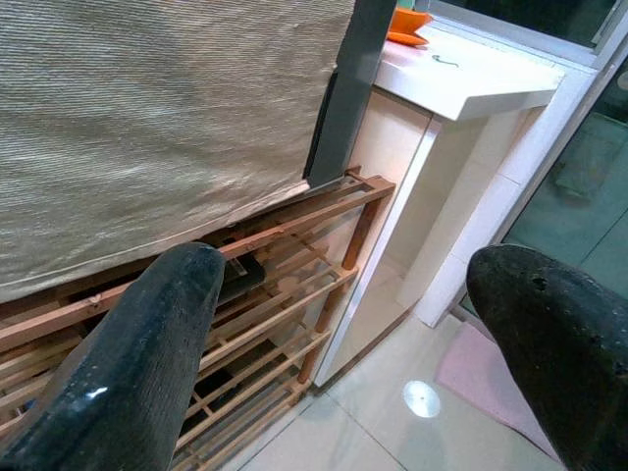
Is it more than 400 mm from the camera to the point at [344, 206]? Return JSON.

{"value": true}

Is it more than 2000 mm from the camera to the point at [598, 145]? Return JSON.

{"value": false}

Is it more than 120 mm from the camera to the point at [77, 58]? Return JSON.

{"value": true}

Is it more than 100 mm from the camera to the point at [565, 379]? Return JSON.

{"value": false}

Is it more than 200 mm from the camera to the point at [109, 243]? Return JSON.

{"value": true}

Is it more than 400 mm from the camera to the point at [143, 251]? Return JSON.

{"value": false}

